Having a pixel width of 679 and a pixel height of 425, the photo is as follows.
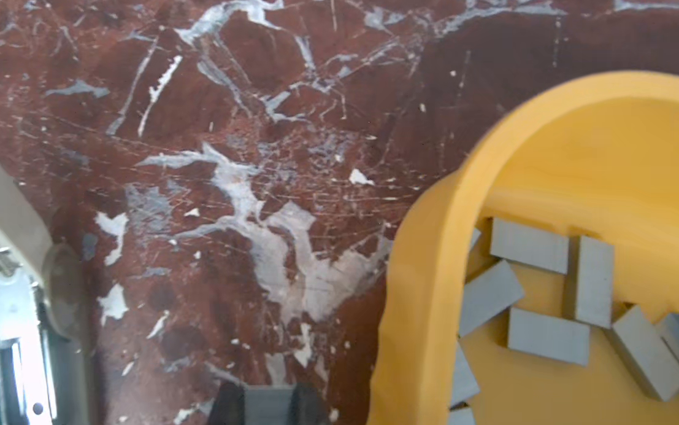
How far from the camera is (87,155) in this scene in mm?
133

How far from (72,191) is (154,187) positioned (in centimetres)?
2.9

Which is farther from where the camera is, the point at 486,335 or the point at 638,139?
the point at 486,335

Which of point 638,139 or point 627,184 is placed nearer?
point 638,139

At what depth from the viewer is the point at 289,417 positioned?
8.9 cm

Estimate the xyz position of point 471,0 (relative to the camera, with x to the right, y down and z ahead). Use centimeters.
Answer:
(5.2, -8.1, 17.4)

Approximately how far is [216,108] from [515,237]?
114mm

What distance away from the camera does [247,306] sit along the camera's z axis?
143 millimetres

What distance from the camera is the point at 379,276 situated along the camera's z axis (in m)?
0.155

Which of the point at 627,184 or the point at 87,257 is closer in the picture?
the point at 87,257

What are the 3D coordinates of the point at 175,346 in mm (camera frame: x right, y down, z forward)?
(-56, 41, 136)

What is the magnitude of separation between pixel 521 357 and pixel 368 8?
0.423 ft

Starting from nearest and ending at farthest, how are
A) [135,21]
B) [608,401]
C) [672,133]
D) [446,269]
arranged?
[446,269] < [672,133] < [135,21] < [608,401]

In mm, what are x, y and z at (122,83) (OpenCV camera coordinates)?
(-80, -44, 138)

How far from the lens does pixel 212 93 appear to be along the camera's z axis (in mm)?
145

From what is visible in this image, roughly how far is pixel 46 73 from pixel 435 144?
5.78 inches

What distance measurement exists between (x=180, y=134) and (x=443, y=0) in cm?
11.7

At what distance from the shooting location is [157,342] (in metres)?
0.135

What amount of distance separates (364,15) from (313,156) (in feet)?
0.191

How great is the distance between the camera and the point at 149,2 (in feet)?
0.465

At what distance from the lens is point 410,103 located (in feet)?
0.536

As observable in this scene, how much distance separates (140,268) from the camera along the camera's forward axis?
0.443 feet

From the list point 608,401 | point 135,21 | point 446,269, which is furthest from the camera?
point 608,401
